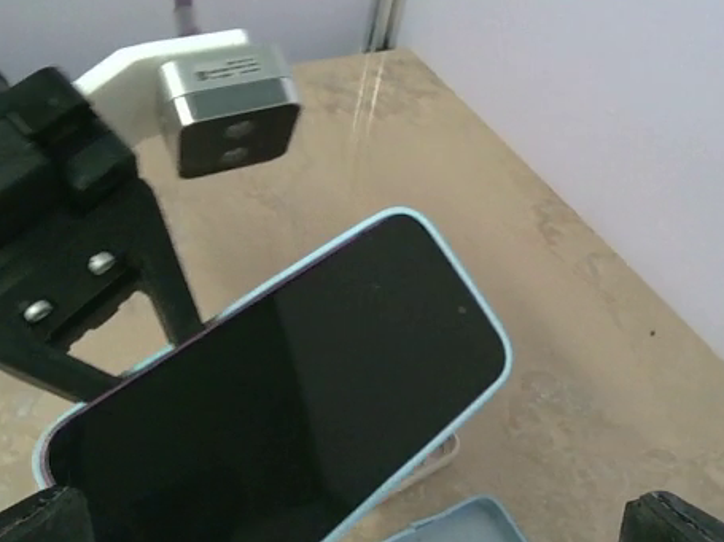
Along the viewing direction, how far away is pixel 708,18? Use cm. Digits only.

47.7

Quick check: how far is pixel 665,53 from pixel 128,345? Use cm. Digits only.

47.5

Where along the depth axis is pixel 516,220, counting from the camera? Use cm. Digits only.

60.8

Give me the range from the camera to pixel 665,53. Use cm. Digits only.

51.2

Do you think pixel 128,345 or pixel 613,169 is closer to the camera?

pixel 128,345

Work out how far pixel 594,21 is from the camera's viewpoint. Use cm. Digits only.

56.1

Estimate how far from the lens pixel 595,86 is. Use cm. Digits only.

57.6

